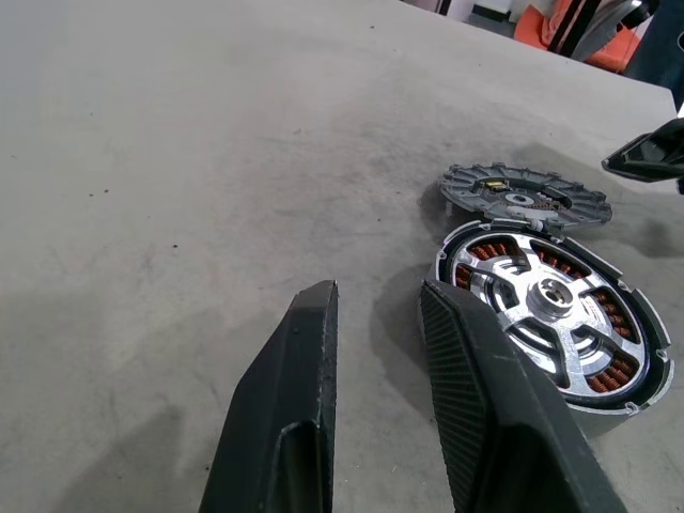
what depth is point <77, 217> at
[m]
0.169 m

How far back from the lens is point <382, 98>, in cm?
30.5 cm

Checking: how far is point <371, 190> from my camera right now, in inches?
8.6 in

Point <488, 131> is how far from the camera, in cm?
29.8 cm

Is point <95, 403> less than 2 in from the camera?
no

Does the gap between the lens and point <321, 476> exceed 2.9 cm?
yes

